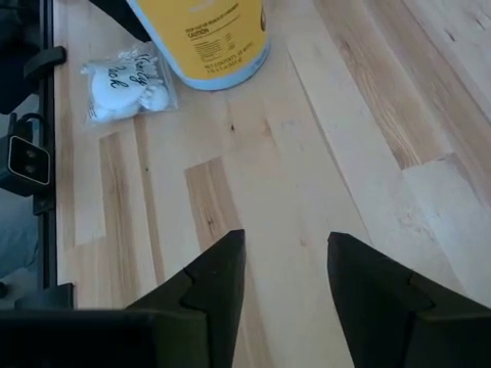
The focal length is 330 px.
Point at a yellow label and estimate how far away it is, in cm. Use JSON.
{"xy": [210, 30], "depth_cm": 27.2}
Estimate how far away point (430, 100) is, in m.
0.281
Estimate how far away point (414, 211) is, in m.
0.251
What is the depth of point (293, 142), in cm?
29.8
